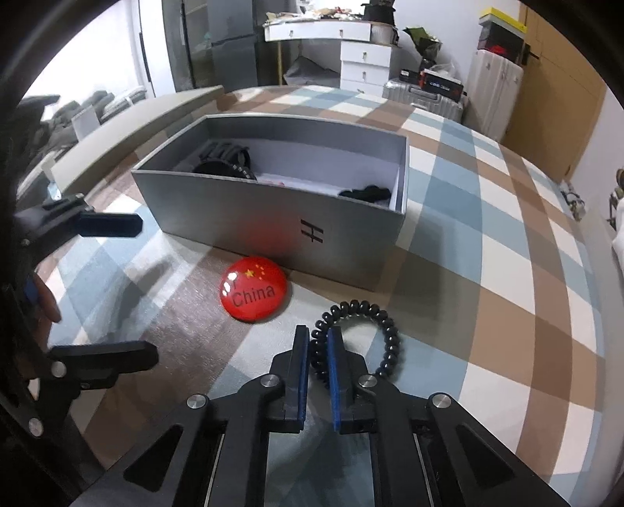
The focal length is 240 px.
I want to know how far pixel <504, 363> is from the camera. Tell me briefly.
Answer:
The depth of pixel <504, 363> is 118 millimeters.
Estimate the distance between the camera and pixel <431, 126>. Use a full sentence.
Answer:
As far as I can tell, pixel <431, 126> is 333 millimeters from the camera.
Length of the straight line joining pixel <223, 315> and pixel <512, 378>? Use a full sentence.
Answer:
Measured point to point, pixel <223, 315> and pixel <512, 378> are 196 millimeters apart.
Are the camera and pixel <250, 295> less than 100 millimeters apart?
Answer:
No
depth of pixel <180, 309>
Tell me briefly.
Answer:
Looking through the camera, pixel <180, 309> is about 137 millimeters away.
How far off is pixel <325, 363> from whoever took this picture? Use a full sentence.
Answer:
As far as I can tell, pixel <325, 363> is 117 millimeters from the camera.
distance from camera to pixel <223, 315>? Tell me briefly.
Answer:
The camera's distance to pixel <223, 315> comes out to 137 millimeters.
